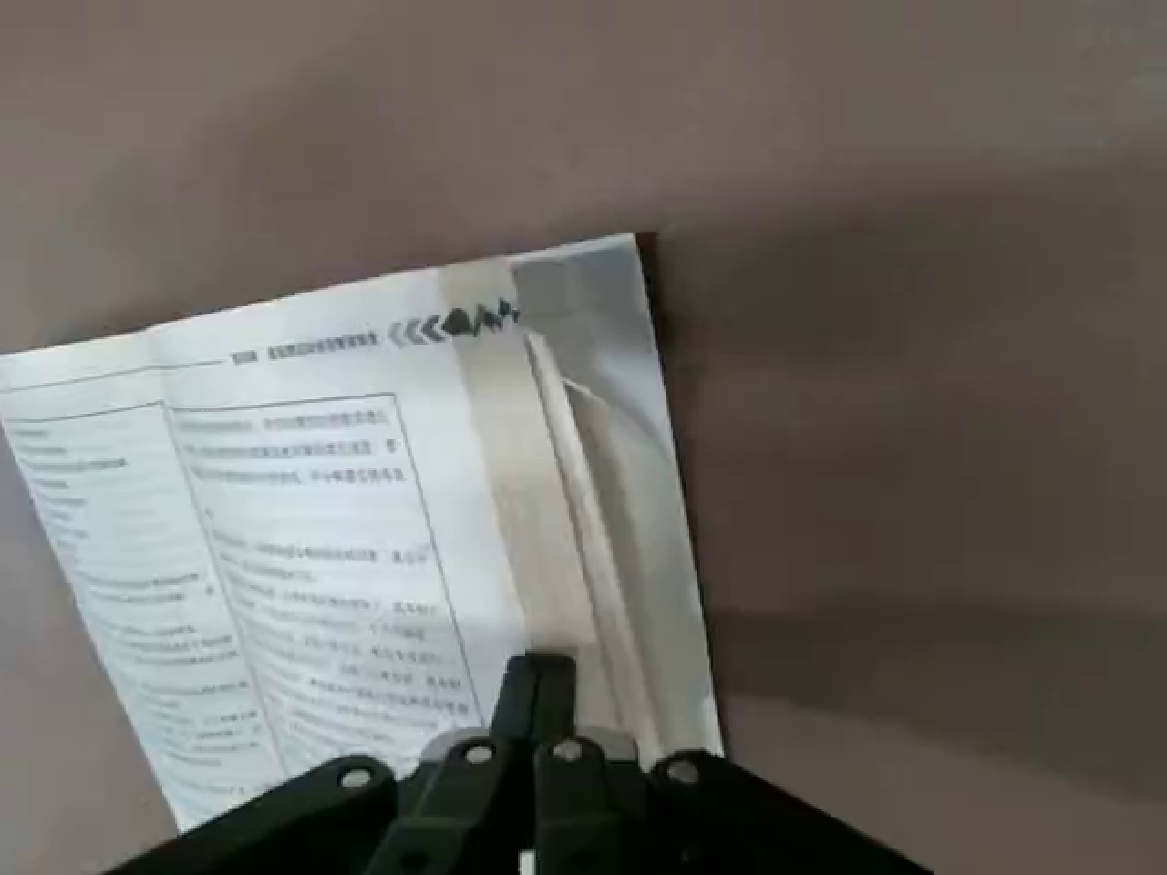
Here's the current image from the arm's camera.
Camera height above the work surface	13.6 centimetres.
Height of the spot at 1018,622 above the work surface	0.0 centimetres.
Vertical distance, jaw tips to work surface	3.4 centimetres.
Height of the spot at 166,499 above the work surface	3.0 centimetres.
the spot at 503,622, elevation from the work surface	2.2 centimetres.
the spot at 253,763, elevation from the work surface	2.9 centimetres.
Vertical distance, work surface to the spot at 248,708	2.6 centimetres.
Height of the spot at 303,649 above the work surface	3.1 centimetres.
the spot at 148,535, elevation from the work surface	3.3 centimetres.
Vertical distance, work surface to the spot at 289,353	2.7 centimetres.
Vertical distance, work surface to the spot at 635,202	0.0 centimetres.
